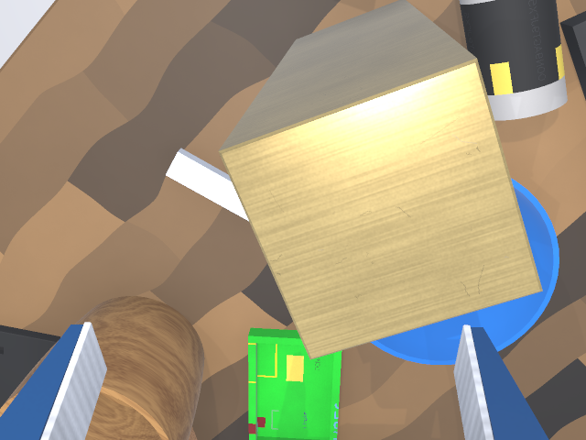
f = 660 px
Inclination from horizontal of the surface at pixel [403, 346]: 70°
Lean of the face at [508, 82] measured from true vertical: 67°
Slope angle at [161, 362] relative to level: 88°
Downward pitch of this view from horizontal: 68°
